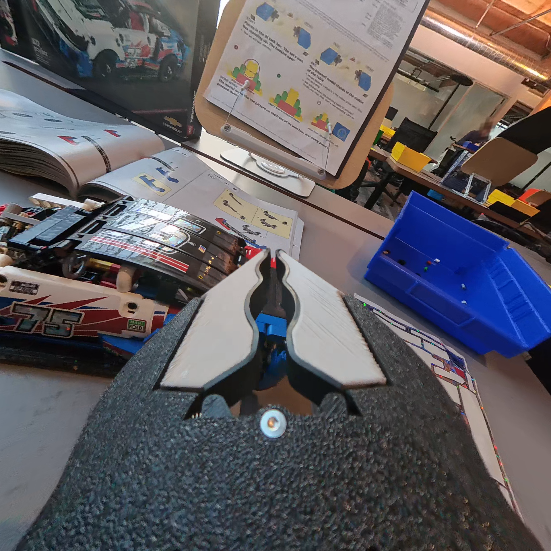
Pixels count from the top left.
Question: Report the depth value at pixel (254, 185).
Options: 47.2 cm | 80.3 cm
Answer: 47.2 cm

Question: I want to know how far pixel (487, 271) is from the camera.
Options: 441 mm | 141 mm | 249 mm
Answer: 441 mm

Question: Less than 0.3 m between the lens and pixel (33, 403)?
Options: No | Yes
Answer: Yes

